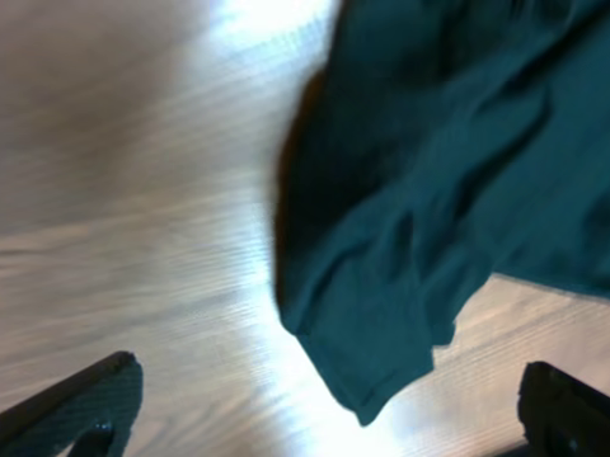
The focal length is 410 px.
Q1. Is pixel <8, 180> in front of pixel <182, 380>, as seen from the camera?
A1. yes

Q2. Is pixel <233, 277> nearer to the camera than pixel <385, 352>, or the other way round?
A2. I'd say pixel <233, 277>.

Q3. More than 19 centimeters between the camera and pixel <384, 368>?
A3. yes

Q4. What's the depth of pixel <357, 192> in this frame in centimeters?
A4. 23.8 centimeters.

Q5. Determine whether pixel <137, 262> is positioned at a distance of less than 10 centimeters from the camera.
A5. no

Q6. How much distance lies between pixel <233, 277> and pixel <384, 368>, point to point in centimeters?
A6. I'd say 14.2 centimeters.

